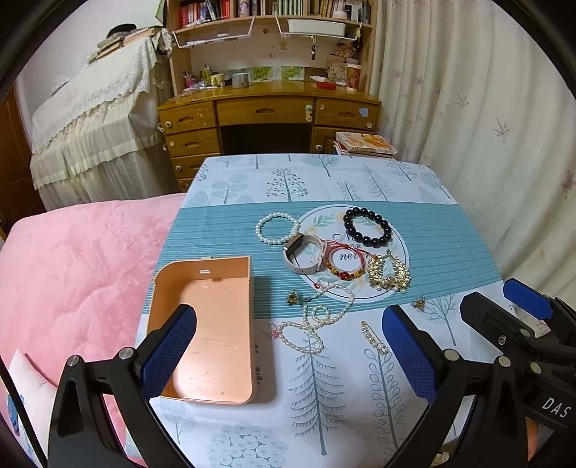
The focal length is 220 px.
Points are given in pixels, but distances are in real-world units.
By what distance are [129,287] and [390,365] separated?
55.5 centimetres

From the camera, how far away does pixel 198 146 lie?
1088 millimetres

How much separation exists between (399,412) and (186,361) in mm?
271

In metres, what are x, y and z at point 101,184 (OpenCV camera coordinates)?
(-1.229, -0.398, 1.047)

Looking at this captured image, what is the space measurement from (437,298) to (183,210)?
0.49 m

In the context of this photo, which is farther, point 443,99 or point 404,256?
point 443,99

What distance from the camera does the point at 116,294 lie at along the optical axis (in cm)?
41.7

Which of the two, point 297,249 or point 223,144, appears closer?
point 297,249

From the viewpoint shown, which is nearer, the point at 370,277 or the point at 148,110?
the point at 370,277

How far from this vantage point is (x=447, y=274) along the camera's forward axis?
12.26 inches

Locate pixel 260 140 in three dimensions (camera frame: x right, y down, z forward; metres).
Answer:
(-0.151, -0.605, 1.186)

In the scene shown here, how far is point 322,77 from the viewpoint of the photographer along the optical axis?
1.16 m

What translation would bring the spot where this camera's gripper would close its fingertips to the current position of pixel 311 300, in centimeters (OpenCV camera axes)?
(3.4, 4.1, 16.2)

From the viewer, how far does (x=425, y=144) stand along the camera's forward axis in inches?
25.67

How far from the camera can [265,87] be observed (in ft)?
3.27

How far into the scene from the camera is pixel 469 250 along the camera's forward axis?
1.139 feet

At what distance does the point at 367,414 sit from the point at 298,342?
0.424 ft

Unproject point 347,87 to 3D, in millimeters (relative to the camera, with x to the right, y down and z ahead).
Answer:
(357, -917, 1020)

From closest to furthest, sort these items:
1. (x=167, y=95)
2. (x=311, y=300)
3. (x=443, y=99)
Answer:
(x=311, y=300)
(x=443, y=99)
(x=167, y=95)

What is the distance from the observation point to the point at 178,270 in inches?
10.96

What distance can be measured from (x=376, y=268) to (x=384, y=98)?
1.06m

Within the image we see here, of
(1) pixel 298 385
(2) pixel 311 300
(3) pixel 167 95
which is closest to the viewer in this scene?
(1) pixel 298 385

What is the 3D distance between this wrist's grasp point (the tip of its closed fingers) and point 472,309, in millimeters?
116

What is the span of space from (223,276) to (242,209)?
15.6 centimetres

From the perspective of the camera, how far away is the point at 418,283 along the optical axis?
0.996 ft

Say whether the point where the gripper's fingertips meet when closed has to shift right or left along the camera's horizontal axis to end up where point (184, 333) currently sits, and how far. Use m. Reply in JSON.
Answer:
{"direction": "left", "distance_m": 0.049}

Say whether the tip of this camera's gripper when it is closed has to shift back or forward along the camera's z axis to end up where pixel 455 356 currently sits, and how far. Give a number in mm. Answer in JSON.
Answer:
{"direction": "back", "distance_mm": 72}
